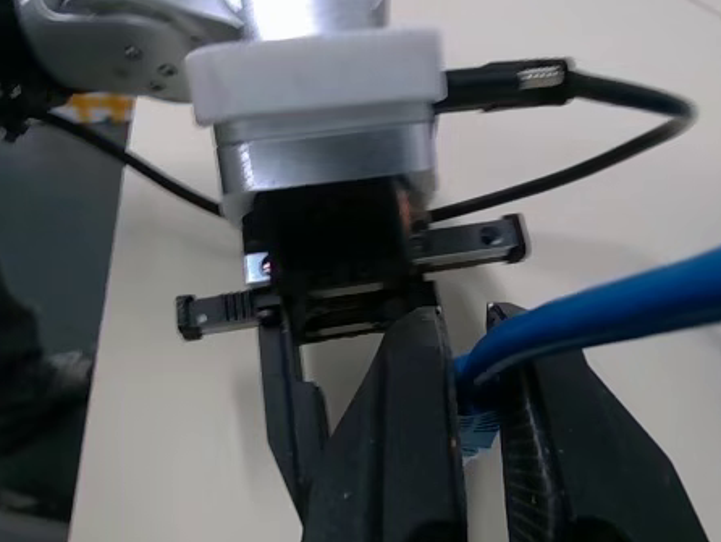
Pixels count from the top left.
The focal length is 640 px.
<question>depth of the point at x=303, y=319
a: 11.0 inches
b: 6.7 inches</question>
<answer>b</answer>
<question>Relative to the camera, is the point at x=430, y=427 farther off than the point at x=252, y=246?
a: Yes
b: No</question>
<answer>b</answer>
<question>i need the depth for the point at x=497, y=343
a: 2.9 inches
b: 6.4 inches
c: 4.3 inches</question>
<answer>a</answer>
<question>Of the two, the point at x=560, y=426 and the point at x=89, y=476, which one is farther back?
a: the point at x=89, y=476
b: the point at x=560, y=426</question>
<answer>a</answer>
